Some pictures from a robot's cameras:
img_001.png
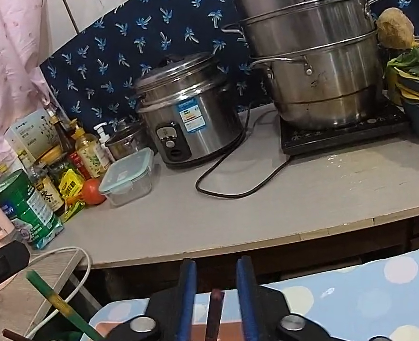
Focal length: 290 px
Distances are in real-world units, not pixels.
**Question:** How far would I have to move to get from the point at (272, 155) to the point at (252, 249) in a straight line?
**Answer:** roughly 274 mm

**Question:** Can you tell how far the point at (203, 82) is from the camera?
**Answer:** That's 690 mm.

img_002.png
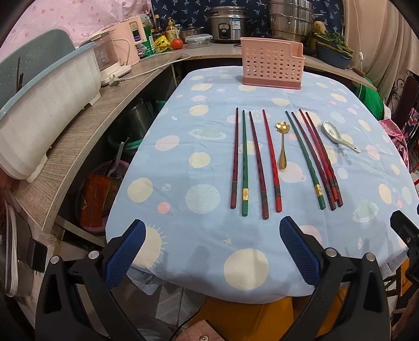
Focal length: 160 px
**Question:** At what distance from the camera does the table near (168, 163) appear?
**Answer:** That's 274 mm.

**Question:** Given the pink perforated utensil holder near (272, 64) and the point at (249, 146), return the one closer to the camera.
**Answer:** It's the point at (249, 146).

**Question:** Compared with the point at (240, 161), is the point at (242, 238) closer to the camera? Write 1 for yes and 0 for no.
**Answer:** 1

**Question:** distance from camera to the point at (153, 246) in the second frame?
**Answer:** I'd say 190 mm.

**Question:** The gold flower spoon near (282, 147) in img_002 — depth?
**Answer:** About 266 mm from the camera.

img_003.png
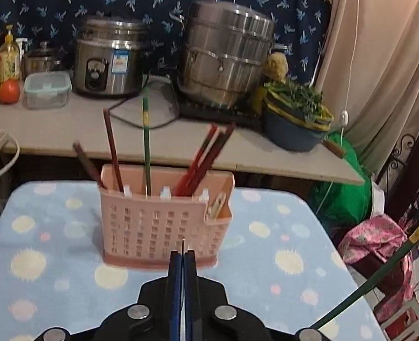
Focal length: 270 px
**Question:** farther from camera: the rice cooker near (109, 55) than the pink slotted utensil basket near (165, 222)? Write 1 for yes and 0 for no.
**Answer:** 1

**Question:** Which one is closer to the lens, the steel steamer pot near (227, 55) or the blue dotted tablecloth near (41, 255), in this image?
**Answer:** It looks like the blue dotted tablecloth is nearer.

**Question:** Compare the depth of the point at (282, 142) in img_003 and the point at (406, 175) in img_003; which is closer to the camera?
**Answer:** I'd say the point at (282, 142) in img_003.

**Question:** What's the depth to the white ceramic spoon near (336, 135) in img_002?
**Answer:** Around 266 mm.

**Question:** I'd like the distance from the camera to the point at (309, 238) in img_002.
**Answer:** Depth: 74 mm.

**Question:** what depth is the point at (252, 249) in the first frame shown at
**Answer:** Roughly 442 mm from the viewpoint.

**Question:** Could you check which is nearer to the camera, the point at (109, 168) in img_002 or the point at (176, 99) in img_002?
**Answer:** That would be the point at (176, 99) in img_002.

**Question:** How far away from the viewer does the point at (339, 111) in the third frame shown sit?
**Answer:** 1115 mm from the camera.

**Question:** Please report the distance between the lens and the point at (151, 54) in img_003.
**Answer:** About 1049 mm.

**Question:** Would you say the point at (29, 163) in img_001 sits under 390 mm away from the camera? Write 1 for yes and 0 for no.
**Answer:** 0

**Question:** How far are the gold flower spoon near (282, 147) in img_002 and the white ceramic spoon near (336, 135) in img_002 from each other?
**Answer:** Just about 147 mm.

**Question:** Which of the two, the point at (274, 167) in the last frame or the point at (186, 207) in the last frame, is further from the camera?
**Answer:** The point at (274, 167) in the last frame lies farther out.

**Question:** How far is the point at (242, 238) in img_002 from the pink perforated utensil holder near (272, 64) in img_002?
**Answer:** Roughly 435 mm in a straight line.

